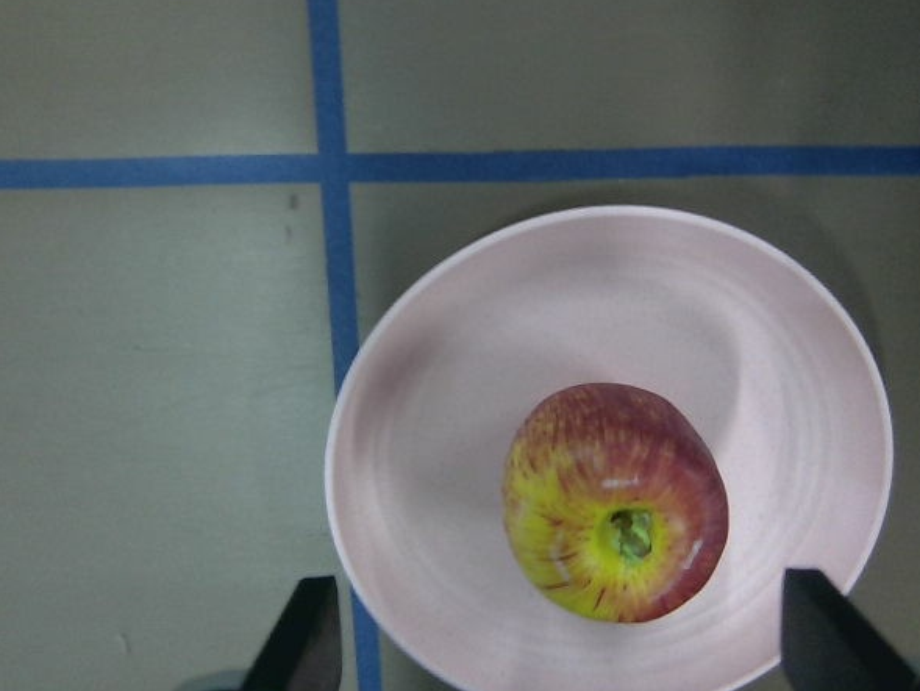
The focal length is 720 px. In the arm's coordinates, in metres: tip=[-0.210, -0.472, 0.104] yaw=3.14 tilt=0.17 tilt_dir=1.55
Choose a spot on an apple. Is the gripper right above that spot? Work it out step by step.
Apple: at (616, 508)
Going straight down, the gripper lands at: (540, 479)
Gap right in the image ≈ 0.021 m
Gap up in the image ≈ -0.007 m
Image right, in the arm's axes = (cos(yaw), sin(yaw)) = (cos(3.14), sin(3.14)) = (-1.000, 0.002)
Image up, in the arm's axes = (-sin(yaw), cos(yaw)) = (-0.002, -1.000)
Move = gap right * image right + gap up * image up = 0.021 * (-1.000, 0.002) + (-0.007) * (-0.002, -1.000) = (-0.021, 0.007) m
Goal = tip + move = (-0.210, -0.472) + (-0.021, 0.007) = (-0.231, -0.465) m
Distance to move = sqrt((-0.021)^2 + 0.007^2) = 0.022 m
Lined up (within 0.02 m)? 0.022 >= 0.02, so no
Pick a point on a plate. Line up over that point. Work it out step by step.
Plate: at (669, 302)
Going straight down, the gripper lands at: (540, 479)
Gap right in the image ≈ 0.048 m
Gap up in the image ≈ 0.039 m
Image right, in the arm's axes = (cos(yaw), sin(yaw)) = (cos(3.14), sin(3.14)) = (-1.000, 0.002)
Image up, in the arm's axes = (-sin(yaw), cos(yaw)) = (-0.002, -1.000)
Move = gap right * image right + gap up * image up = 0.048 * (-1.000, 0.002) + 0.039 * (-0.002, -1.000) = (-0.048, -0.039) m
Goal = tip + move = (-0.210, -0.472) + (-0.048, -0.039) = (-0.258, -0.511) m
Distance to move = sqrt((-0.048)^2 + (-0.039)^2) = 0.062 m
Lined up to begin with (within 0.02 m)? 0.062 >= 0.02, so no
